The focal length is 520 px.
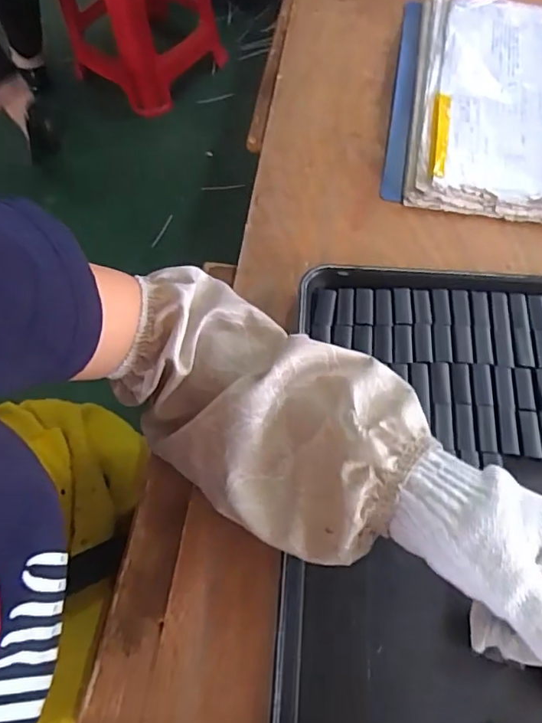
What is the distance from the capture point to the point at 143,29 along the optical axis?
122.8 centimetres

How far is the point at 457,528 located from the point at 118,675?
0.240 meters

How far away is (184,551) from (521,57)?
57.5cm

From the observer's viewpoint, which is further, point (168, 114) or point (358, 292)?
point (168, 114)

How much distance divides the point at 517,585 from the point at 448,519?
3.8 centimetres

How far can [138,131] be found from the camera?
1.474 meters

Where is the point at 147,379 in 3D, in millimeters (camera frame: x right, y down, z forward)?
(-83, 9, 362)

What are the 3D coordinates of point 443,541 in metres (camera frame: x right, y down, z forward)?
(0.082, 0.082, 0.258)

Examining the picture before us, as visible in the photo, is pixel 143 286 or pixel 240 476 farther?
pixel 143 286

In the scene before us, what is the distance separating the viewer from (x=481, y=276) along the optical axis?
0.410 meters

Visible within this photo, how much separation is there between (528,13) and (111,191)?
1.147 metres

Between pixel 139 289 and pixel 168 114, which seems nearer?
pixel 139 289

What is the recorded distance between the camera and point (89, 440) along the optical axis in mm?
536

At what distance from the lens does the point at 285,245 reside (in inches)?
17.95

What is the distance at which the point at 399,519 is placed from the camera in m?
0.279

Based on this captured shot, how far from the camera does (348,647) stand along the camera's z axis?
1.275 ft

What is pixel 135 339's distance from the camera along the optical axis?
352mm

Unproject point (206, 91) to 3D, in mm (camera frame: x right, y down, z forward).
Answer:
(-209, -876, 1577)

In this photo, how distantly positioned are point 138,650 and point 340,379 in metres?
0.218

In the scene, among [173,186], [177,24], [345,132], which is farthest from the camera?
[177,24]

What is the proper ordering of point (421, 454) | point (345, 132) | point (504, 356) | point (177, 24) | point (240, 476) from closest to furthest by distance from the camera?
point (421, 454) → point (240, 476) → point (504, 356) → point (345, 132) → point (177, 24)

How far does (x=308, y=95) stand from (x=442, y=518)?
0.450 meters

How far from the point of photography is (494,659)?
0.336m
